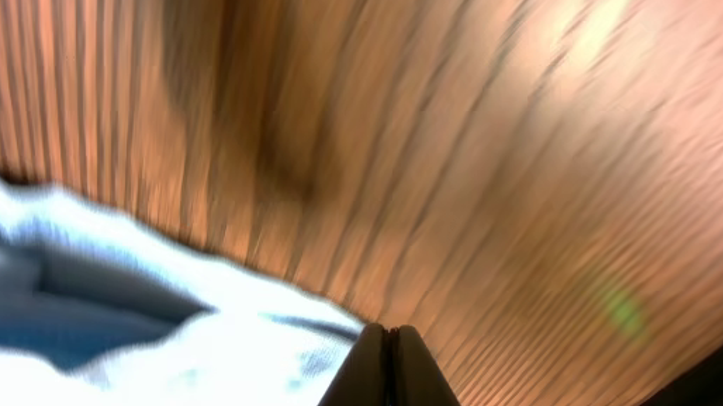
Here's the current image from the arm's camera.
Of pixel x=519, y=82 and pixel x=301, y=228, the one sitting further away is pixel x=301, y=228.
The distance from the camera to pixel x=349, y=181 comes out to 11.1 centimeters.
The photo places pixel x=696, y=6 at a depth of 8.6 centimeters.
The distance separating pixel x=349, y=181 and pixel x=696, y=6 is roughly 8.3 centimeters.
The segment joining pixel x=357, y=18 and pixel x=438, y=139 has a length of 3.3 centimeters.
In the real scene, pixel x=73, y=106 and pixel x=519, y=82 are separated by 9.4 centimeters, point to point.
